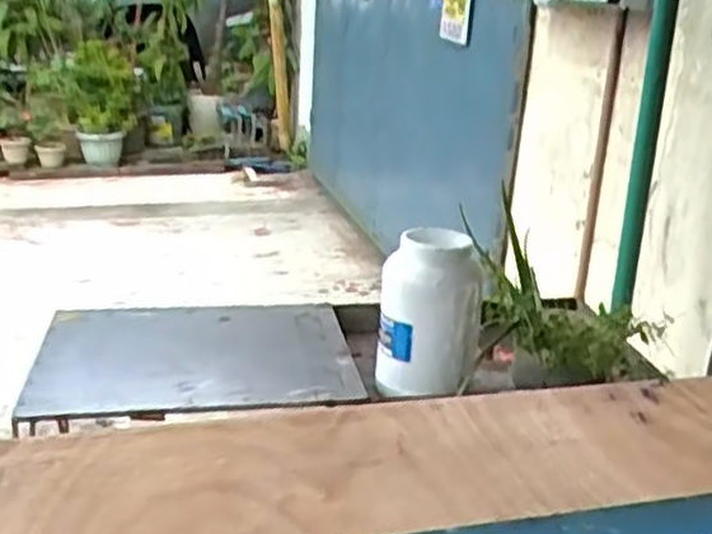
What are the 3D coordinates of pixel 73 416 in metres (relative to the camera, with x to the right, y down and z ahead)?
(-0.376, 0.199, 1.182)

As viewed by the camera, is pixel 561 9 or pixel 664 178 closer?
pixel 664 178

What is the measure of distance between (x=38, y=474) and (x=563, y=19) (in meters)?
2.306

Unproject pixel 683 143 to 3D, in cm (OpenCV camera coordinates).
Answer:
(82.3, -31.2, 216.8)

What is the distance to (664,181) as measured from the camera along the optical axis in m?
2.217

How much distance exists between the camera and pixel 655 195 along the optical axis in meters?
2.230

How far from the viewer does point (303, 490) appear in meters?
0.956

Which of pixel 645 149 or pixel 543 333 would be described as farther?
pixel 645 149

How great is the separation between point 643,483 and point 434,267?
437 mm

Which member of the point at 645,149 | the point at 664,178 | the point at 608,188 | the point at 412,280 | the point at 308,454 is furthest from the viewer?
the point at 608,188

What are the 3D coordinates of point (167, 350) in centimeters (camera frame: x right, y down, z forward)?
(-30.3, 13.4, 141.9)

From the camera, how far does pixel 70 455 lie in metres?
0.993

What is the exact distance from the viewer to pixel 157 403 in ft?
3.929

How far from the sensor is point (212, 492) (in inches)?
37.15

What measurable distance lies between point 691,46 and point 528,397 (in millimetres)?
1277

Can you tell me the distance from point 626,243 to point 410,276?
35.76 inches

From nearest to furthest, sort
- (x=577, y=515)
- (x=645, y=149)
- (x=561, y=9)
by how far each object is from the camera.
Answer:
1. (x=577, y=515)
2. (x=645, y=149)
3. (x=561, y=9)

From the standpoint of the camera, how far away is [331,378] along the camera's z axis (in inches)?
51.30

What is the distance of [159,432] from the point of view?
106.4 centimetres

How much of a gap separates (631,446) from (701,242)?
111.5 cm

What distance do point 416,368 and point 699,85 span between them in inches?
49.19

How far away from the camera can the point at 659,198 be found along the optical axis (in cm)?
218.6

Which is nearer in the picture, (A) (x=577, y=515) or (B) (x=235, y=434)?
(A) (x=577, y=515)
